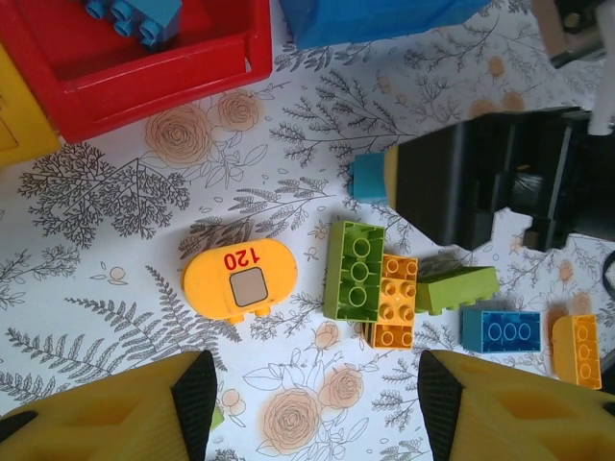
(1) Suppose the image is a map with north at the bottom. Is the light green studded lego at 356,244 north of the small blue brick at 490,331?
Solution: no
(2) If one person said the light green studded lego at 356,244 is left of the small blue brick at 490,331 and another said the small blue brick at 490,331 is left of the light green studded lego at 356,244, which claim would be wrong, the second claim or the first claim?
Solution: the second claim
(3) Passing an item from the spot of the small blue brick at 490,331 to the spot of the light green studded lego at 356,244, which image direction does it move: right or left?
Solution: left
